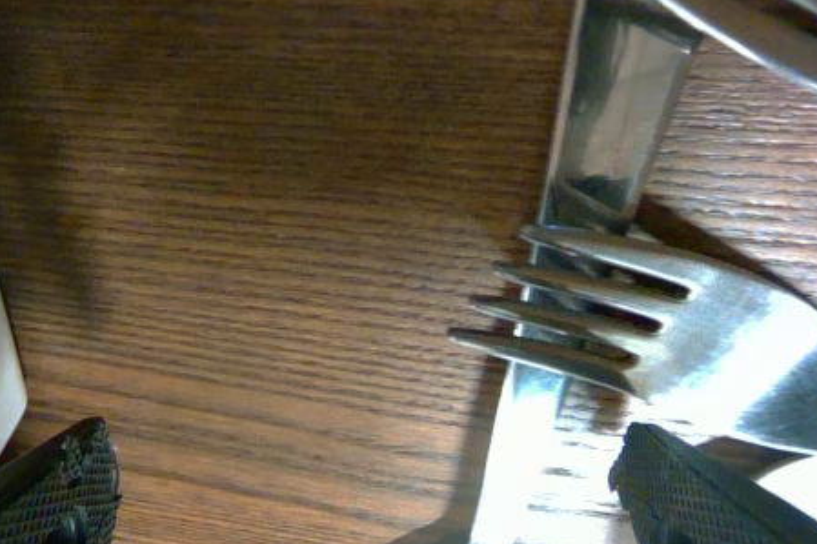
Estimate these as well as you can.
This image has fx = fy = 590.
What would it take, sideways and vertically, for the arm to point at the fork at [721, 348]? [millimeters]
54 millimeters right, then 18 millimeters up
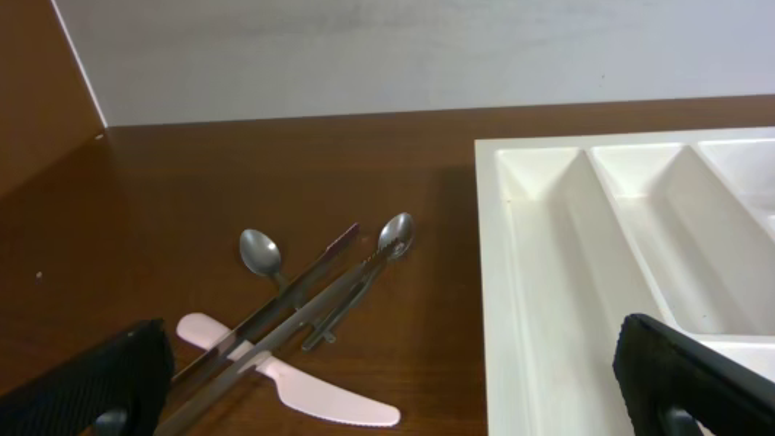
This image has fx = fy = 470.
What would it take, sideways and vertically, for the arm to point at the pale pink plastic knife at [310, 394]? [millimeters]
50 millimeters left, then 162 millimeters down
